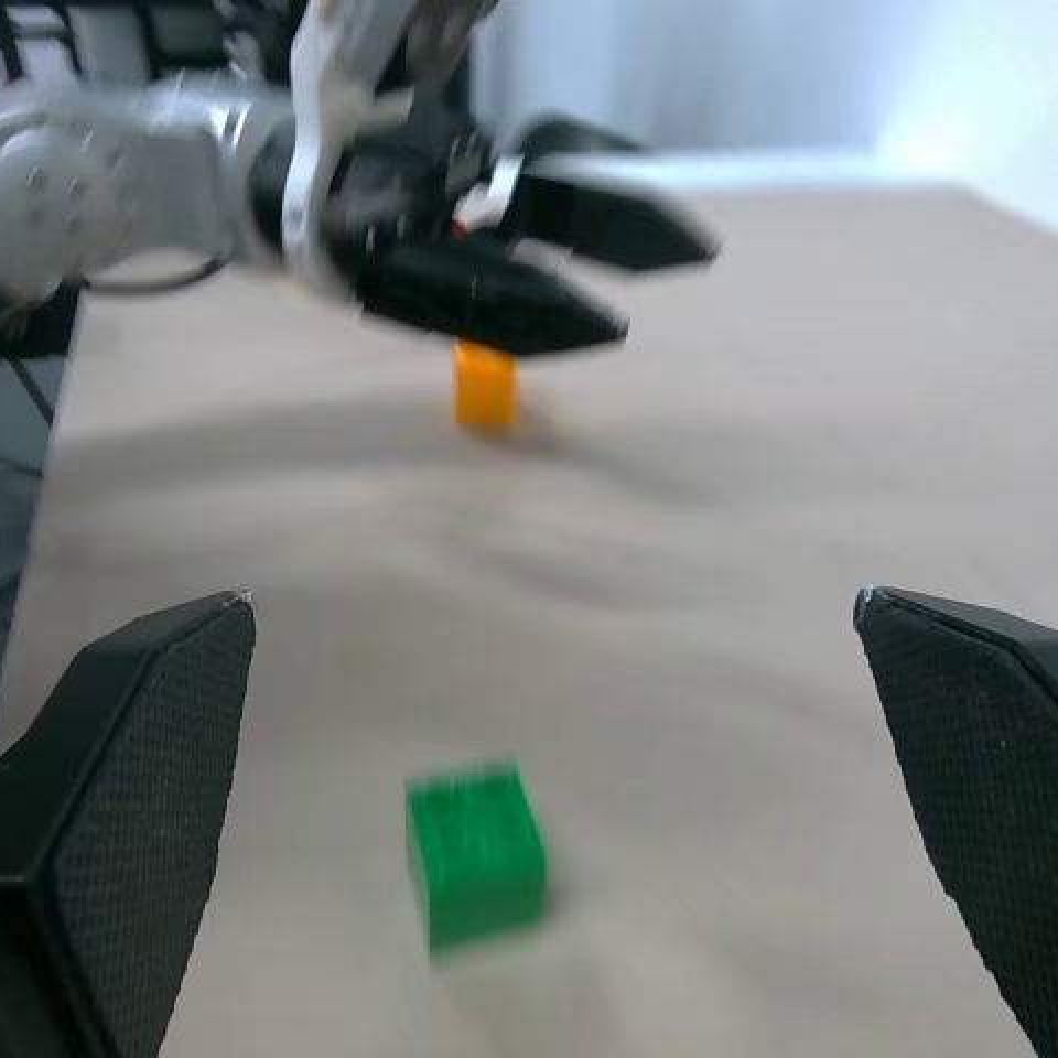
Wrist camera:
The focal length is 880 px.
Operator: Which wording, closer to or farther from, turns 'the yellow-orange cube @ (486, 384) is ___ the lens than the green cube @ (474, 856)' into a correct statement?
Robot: Farther from
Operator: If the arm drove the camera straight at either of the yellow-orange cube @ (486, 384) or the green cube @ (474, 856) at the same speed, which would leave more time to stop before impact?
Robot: The yellow-orange cube
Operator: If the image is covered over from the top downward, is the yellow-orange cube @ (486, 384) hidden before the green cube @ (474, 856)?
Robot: Yes
